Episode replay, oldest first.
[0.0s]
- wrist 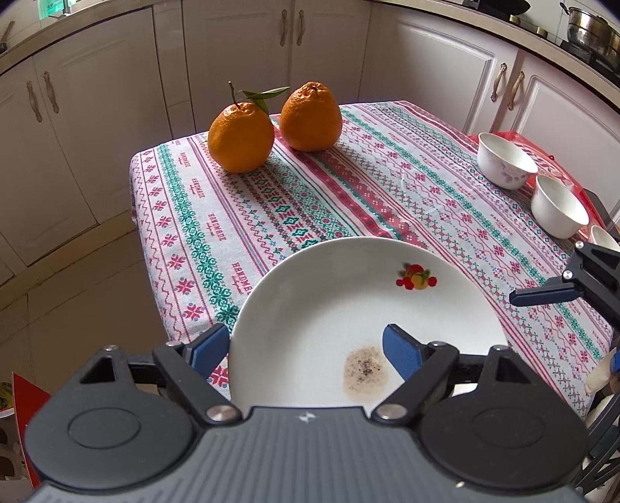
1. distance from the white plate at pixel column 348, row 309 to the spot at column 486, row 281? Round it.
roughly 0.16 metres
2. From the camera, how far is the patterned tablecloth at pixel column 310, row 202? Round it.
Looks like 0.30 metres.
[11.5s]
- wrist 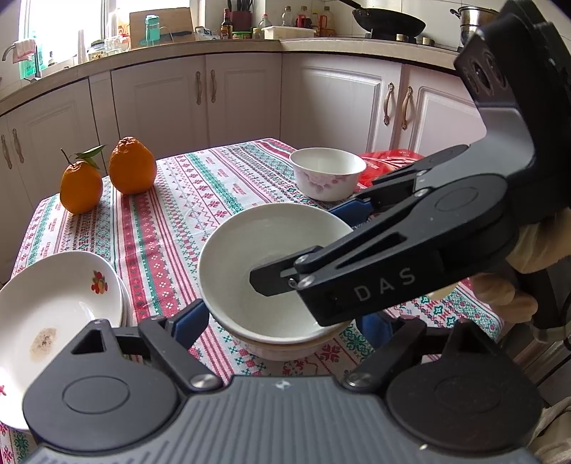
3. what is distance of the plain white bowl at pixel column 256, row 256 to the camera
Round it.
0.19 metres or so.
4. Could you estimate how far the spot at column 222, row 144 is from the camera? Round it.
Estimated at 1.12 metres.
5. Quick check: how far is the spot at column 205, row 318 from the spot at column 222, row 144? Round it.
About 1.12 metres, straight-line.
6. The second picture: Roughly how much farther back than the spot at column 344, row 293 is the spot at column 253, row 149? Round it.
Around 0.45 metres, I think.
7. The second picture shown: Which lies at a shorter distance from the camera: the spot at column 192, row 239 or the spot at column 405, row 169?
Closer: the spot at column 405, row 169
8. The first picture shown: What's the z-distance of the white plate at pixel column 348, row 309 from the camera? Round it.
Its depth is about 0.19 metres.
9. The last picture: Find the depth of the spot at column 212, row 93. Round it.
That's 0.95 metres.
